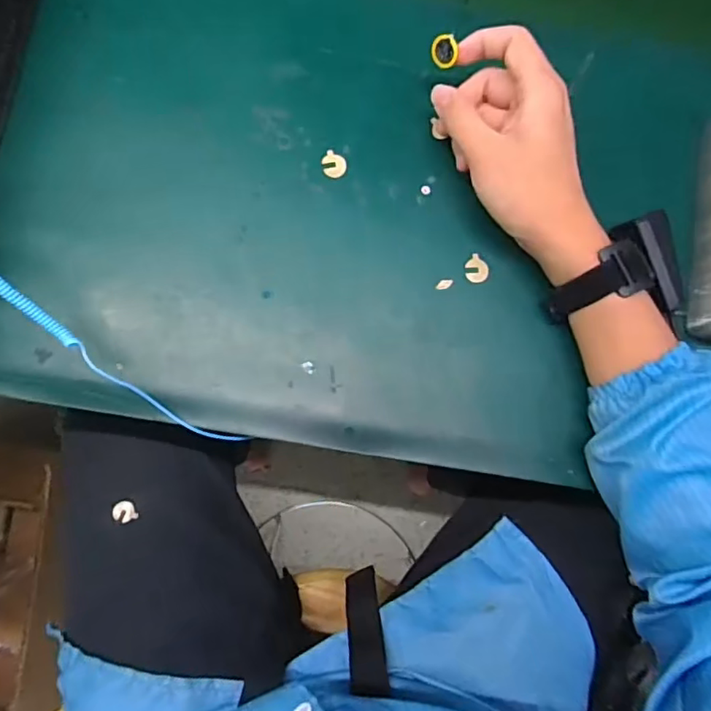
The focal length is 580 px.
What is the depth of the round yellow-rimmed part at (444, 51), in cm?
39.8
